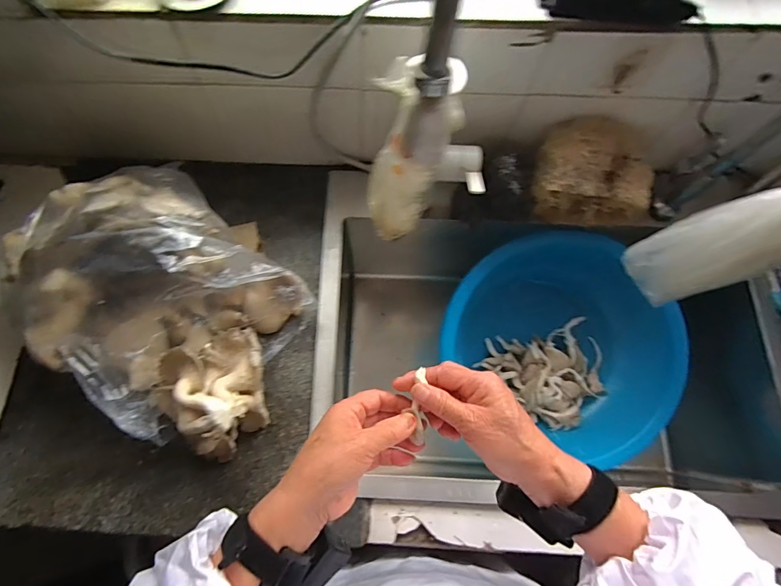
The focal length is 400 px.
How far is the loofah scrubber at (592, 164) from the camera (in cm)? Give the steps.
Opposite edges: (533, 172), (654, 173)
Physical size ≈ 15.7 cm
Size in the image = sqrt((654 - 533)^2 + (173 - 172)^2) = 121 px
Distance = focal length * physical size / size in the image = 400 * 15.7 / 121 = 51.9 cm
